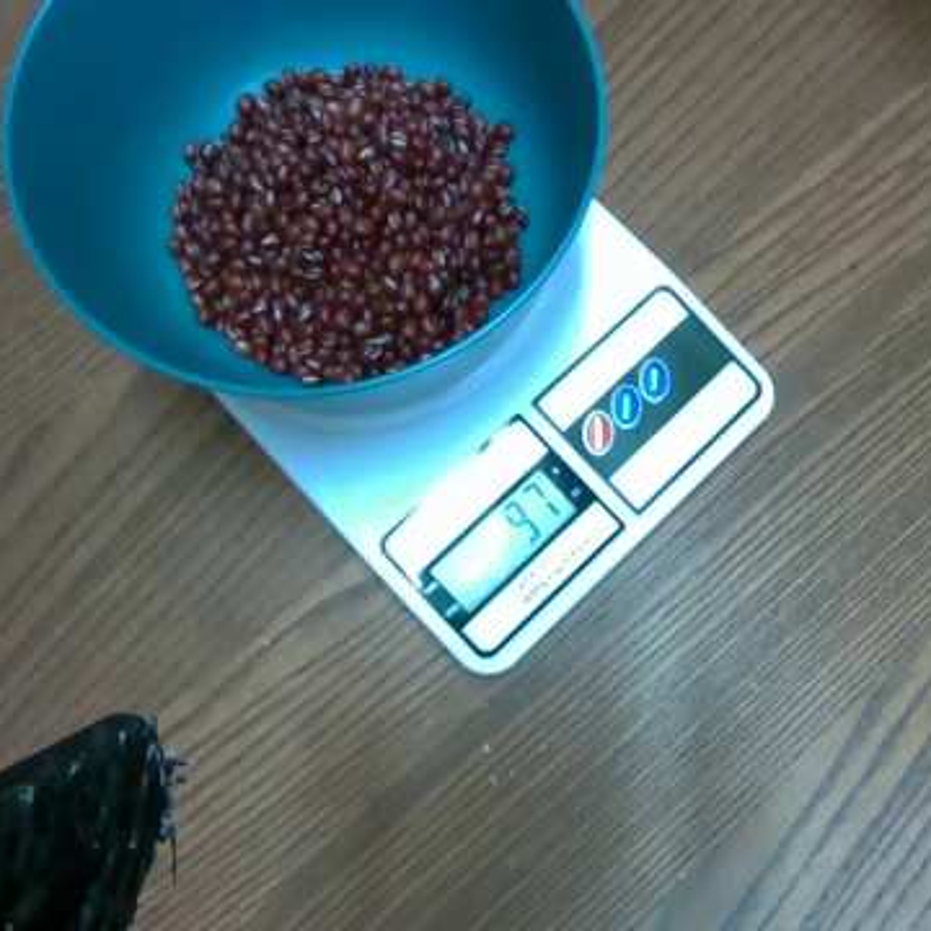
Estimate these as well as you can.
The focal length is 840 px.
Q: I need to center on the white scale seen at 495,487. Shift left or right?
A: left
Q: Sideways and up-down adjustment to point the claw at the blue bowl seen at 133,76 in inches?
A: left: 5.6 inches, then up: 2.7 inches
